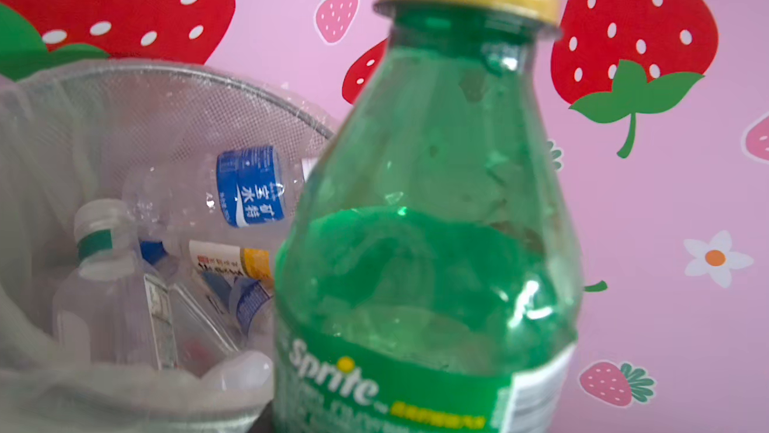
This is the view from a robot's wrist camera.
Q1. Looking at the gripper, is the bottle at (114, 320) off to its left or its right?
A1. left

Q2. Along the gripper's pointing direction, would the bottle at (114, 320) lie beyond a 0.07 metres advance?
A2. yes

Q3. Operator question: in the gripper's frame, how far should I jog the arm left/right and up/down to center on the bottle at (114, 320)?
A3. 0.182 metres left and 0.096 metres down

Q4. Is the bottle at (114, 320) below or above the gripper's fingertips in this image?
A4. above

